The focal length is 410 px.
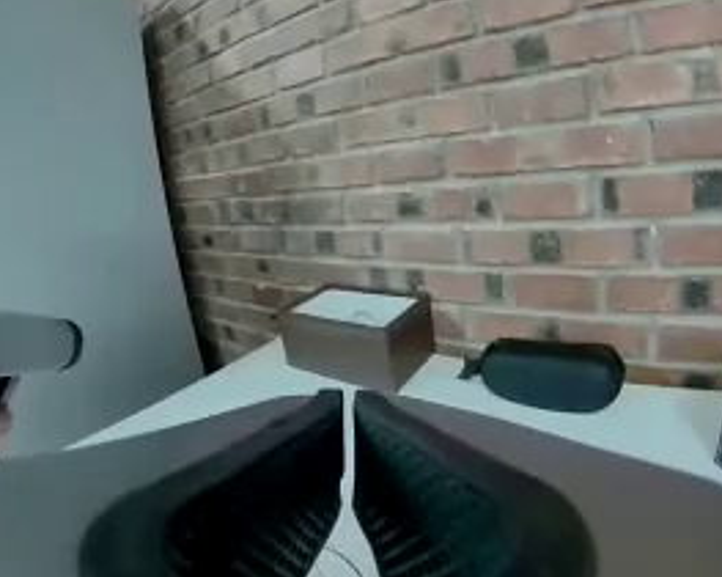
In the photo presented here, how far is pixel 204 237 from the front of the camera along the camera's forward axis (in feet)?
3.025

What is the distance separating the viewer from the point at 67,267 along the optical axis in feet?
2.274

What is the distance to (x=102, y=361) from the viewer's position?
77.4 cm

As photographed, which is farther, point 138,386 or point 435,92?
point 138,386

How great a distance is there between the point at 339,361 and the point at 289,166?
34.0cm

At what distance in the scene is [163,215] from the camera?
0.842m

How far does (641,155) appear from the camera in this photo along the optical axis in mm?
388

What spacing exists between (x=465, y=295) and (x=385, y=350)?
0.142 meters

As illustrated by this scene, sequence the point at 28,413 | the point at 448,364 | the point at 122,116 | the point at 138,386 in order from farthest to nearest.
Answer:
the point at 138,386
the point at 122,116
the point at 28,413
the point at 448,364

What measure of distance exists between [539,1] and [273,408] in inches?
19.51

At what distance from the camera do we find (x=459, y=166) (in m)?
0.515

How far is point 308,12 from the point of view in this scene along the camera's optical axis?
21.62 inches

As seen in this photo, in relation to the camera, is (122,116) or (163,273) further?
(163,273)

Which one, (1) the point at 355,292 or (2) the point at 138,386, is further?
(2) the point at 138,386

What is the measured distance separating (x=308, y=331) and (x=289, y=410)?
19.61 inches

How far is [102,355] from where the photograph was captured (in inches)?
30.46

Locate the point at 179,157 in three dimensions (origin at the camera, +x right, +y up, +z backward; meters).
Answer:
(-0.427, 0.292, -0.883)

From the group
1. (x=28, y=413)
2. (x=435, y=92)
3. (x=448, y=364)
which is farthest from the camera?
(x=28, y=413)

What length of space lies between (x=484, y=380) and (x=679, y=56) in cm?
42.3

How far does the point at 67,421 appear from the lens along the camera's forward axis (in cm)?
72.4

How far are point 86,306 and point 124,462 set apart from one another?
2.702ft

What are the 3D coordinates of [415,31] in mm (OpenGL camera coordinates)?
(76, 333, -471)

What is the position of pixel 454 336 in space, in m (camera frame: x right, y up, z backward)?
(0.137, -0.073, -0.619)
